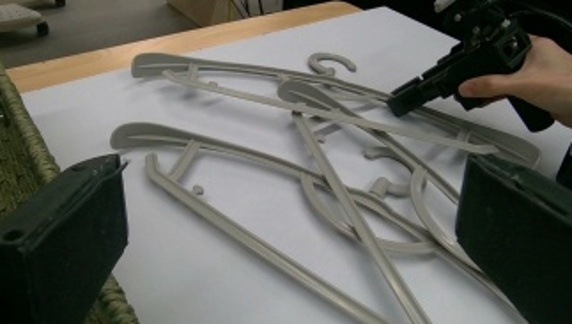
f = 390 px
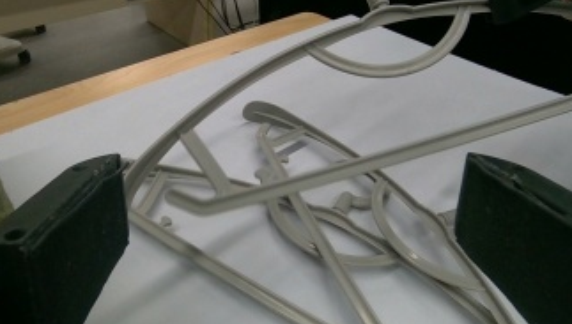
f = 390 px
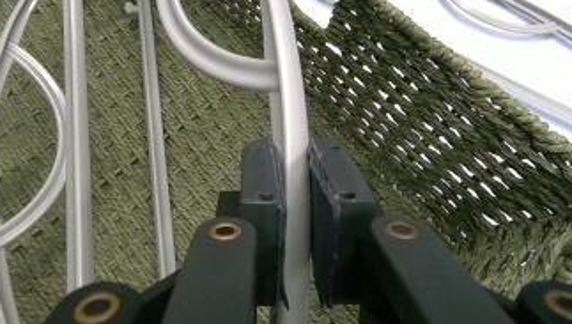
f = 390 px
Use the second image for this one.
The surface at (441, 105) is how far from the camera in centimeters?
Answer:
That's 51.1 centimetres.
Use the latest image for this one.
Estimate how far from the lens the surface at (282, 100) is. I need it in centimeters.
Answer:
Somewhere near 10.0 centimetres.
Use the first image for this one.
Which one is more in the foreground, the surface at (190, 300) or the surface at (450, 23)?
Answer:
The surface at (190, 300), by the look of it.
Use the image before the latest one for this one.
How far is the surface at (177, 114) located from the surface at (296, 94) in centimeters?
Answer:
15.5 centimetres or so.
